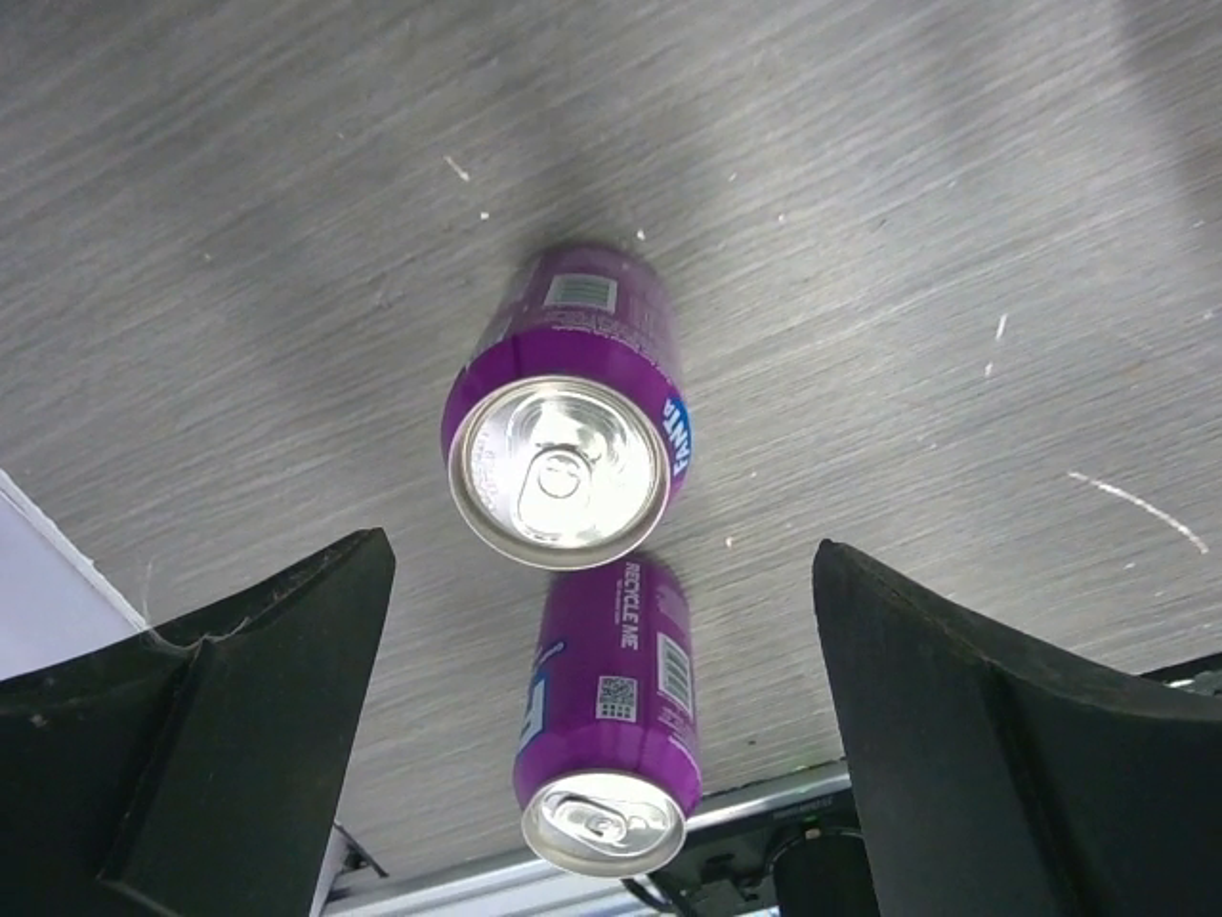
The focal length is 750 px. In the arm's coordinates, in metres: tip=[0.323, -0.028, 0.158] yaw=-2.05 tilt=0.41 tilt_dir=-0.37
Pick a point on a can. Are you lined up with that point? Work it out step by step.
Can: pixel (608, 746)
Going straight down, the gripper lands at: (608, 467)
Error right in the image: about 0.000 m
Error up in the image: about -0.105 m
Image right, in the arm's axes = (cos(yaw), sin(yaw)) = (cos(-2.05), sin(-2.05)) = (-0.461, -0.887)
Image up, in the arm's axes = (-sin(yaw), cos(yaw)) = (0.887, -0.461)
Move = error right * image right + error up * image up = 0.000 * (-0.461, -0.887) + (-0.105) * (0.887, -0.461) = (-0.093, 0.048) m
Goal = tip + move = (0.323, -0.028) + (-0.093, 0.048) = (0.230, 0.020) m
Distance to move = sqrt((-0.093)^2 + 0.048^2) = 0.105 m
Lined up (within 0.02 m)? 0.105 >= 0.02, so no
